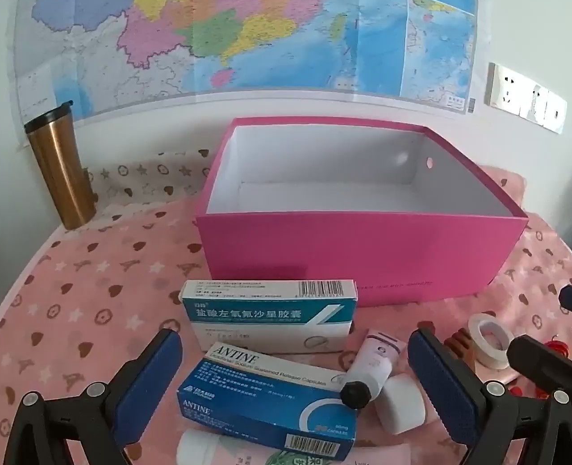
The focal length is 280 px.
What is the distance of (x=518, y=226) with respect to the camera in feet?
0.614

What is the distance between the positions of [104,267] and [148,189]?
189mm

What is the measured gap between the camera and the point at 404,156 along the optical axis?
1.304 feet

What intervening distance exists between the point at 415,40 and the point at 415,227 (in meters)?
0.342

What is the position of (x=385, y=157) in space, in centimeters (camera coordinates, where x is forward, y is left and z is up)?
(40.0, -15.4, 11.9)

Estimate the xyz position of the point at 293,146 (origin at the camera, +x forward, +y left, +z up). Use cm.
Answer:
(38.7, -1.0, 12.6)

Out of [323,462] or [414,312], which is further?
[414,312]

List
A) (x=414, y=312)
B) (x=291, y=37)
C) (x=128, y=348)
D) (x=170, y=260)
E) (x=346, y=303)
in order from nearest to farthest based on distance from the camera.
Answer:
(x=346, y=303) → (x=128, y=348) → (x=414, y=312) → (x=170, y=260) → (x=291, y=37)

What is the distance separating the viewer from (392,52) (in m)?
0.331

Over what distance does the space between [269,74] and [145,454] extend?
46.3 cm

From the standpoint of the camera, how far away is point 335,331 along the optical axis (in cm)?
18.8

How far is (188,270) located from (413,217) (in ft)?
0.741

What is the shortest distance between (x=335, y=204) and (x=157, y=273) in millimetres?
244

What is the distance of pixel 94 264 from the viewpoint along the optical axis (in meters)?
0.284

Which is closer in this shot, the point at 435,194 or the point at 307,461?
the point at 307,461

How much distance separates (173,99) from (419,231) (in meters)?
0.403

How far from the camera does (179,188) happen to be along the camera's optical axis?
433 millimetres

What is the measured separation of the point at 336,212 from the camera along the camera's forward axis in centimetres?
17.5

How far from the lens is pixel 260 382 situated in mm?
152

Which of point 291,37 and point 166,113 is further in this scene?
point 166,113

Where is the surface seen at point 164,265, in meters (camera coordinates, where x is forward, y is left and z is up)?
(0.288, 0.138, -0.036)

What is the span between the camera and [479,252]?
204 millimetres

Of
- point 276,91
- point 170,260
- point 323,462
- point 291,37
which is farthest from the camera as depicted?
point 276,91
